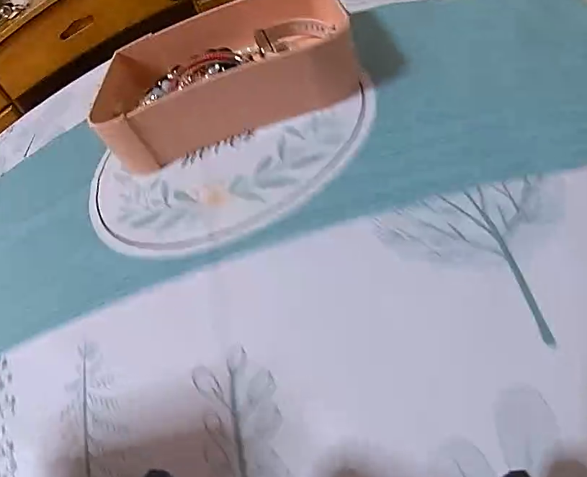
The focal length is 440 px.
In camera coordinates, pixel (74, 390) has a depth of 0.203 meters.
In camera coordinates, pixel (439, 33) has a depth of 0.296 meters.
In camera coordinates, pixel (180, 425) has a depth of 0.173 meters.
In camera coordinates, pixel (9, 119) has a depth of 0.941 meters.
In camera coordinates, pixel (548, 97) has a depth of 0.229 meters.
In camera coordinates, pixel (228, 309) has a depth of 0.200 meters.
